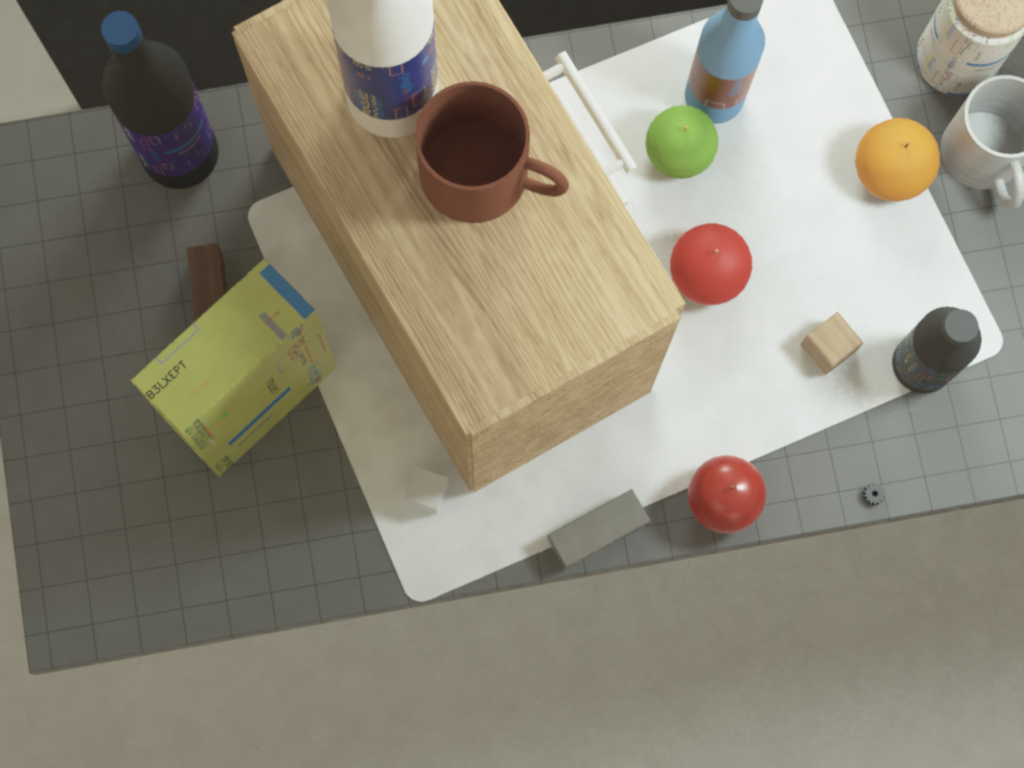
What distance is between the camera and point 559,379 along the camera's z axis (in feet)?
4.781

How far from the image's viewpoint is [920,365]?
1.675 metres

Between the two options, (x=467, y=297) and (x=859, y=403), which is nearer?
(x=467, y=297)

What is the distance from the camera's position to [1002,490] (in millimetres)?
1734

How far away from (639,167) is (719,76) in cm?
14.3

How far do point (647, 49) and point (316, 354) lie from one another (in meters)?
0.468

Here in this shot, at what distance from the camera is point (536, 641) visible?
8.182 feet

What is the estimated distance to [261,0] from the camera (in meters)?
2.384

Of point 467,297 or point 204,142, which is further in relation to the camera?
point 204,142

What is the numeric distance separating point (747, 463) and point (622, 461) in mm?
123

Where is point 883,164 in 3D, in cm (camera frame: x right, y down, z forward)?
(35.0, -20.7, 173.1)

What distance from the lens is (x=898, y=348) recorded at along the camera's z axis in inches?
68.33

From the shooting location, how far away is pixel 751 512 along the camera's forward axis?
1.669 metres

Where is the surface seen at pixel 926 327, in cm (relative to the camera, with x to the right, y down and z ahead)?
(37.2, -5.1, 164.8)

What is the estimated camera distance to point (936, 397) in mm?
1753

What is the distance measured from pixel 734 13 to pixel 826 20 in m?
0.270
